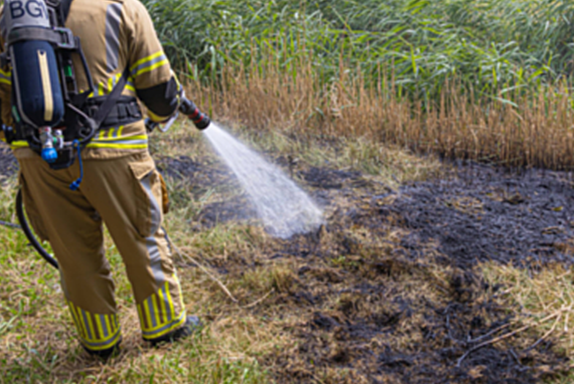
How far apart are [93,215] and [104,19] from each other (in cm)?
82

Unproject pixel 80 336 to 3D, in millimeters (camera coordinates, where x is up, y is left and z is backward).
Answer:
(-655, 932, -2956)

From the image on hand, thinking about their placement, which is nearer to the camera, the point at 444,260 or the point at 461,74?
the point at 444,260

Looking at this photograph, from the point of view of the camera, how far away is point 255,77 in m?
6.32

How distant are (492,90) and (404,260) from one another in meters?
2.95

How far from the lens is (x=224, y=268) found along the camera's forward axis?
12.7ft

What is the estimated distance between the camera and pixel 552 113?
5185 mm

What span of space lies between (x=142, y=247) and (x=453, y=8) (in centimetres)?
627

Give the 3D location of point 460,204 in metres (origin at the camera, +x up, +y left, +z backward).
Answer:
(-0.09, -1.28, -4.49)

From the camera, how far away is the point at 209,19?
24.0ft

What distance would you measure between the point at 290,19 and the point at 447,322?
17.3 feet

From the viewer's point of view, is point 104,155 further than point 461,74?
No

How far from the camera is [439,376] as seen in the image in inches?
111

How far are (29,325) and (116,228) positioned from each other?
108 centimetres

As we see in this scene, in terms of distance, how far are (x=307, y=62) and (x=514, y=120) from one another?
2188 mm

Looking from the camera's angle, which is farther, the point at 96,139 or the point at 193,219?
the point at 193,219

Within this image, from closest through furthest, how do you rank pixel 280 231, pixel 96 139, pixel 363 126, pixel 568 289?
pixel 96 139 < pixel 568 289 < pixel 280 231 < pixel 363 126

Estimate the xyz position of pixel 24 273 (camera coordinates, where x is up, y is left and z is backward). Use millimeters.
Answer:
(-465, 1509, -3778)

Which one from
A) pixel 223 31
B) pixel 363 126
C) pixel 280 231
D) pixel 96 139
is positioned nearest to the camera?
pixel 96 139

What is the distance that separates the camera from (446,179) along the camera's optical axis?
16.3ft

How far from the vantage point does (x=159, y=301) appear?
291 cm

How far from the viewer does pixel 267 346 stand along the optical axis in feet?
10.2

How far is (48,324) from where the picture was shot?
3358 mm
